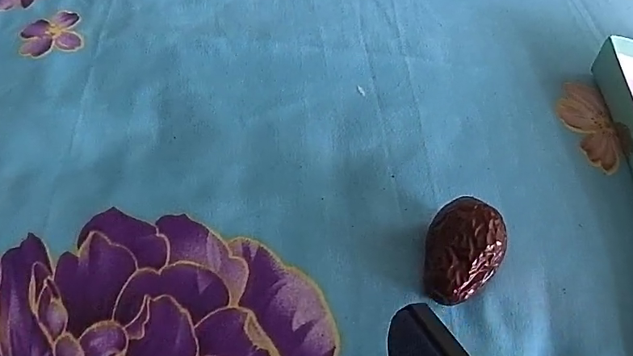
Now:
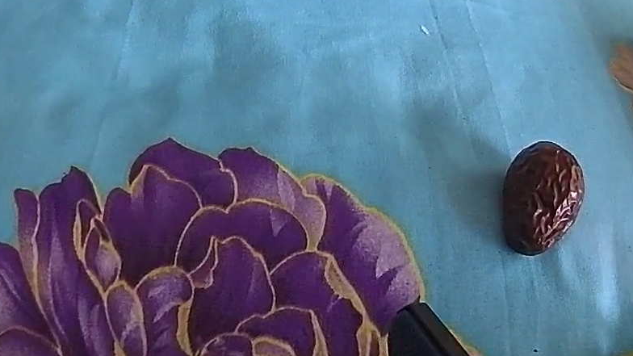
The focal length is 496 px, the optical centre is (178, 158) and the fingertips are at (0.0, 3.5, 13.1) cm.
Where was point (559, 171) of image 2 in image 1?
[475, 226]
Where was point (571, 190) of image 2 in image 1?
[488, 243]
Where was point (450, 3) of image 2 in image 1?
[389, 61]
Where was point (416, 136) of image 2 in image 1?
[342, 196]
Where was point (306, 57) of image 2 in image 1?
[241, 126]
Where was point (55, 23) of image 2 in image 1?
[18, 100]
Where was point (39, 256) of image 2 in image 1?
[0, 310]
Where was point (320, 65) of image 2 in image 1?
[254, 133]
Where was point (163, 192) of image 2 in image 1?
[105, 255]
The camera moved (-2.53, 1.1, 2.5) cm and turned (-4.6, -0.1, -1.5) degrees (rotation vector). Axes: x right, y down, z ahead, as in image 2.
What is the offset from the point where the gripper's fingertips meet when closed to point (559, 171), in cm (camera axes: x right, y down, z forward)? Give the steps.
Match in image 1: (475, 226)
Lens distortion: too large to triangulate
Depth by eye ≈ 14.5 cm
Right of the camera ≈ 14.2 cm
Down from the camera ≈ 0.5 cm
From the fingertips = (right, down, depth) - fingertips = (14.2, 0.5, 14.5) - (0.0, 3.5, 13.1) = (14.2, -3.0, 1.4) cm
Would closing now pinch that exact spot? no
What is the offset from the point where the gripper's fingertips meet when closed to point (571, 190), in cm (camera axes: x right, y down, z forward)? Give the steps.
Match in image 1: (488, 243)
Lens distortion: too large to triangulate
Depth by eye ≈ 14.2 cm
Right of the camera ≈ 14.6 cm
Down from the camera ≈ 1.2 cm
From the fingertips = (right, down, depth) - fingertips = (14.6, 1.2, 14.2) - (0.0, 3.5, 13.1) = (14.6, -2.3, 1.1) cm
Would closing now pinch that exact spot? no
